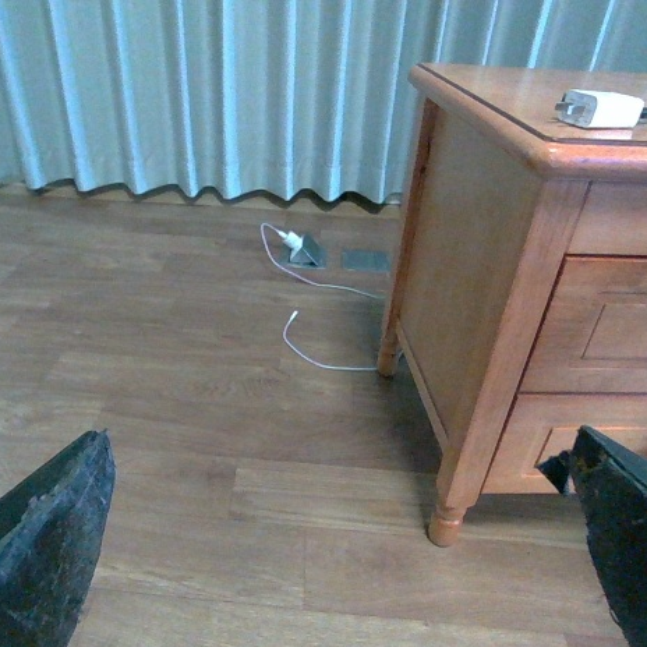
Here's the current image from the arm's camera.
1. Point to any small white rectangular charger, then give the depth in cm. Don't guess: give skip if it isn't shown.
x=600, y=106, 42.2 cm
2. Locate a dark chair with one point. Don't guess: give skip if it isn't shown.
skip
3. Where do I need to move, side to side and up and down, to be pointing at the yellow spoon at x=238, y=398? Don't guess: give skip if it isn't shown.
skip
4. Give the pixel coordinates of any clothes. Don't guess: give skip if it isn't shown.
skip
